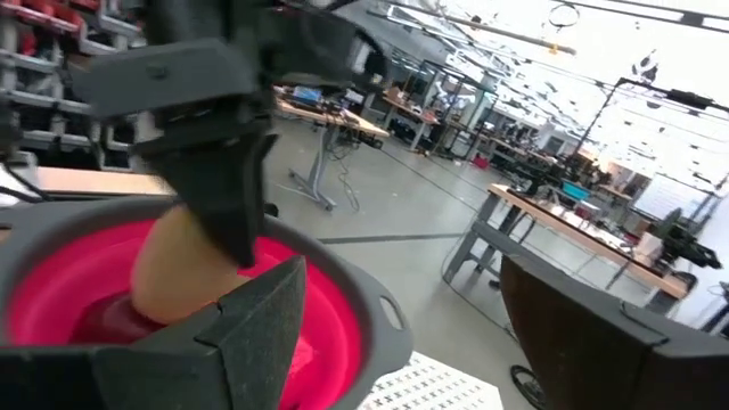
[request] Which one is more distant from the lens: the point at (459, 224) or the point at (180, 33)?
[reply] The point at (459, 224).
[request] Along the viewing direction, how far away is the point at (560, 302)? Give it in inches.
[reply] 3.0in.
[request] Determine whether the point at (600, 304) is positioned at a distance of less than 7in from the camera.
[reply] Yes.
[request] Camera-to-point at (579, 363) range? Give it in inches.
[reply] 2.8in.
[request] In this image, which is closer: the point at (623, 47) or the point at (240, 325)?
[reply] The point at (240, 325).
[request] Measure how far the point at (560, 302) and the point at (180, 33) are from each other. Give it in inches.
[reply] 7.8in.
[request] How far is the point at (623, 47) from the point at (600, 304)? Give it in inches.
[reply] 203.5in.
[request] dist the point at (459, 224) to the point at (240, 325)? Give it in inches.
[reply] 172.1in.
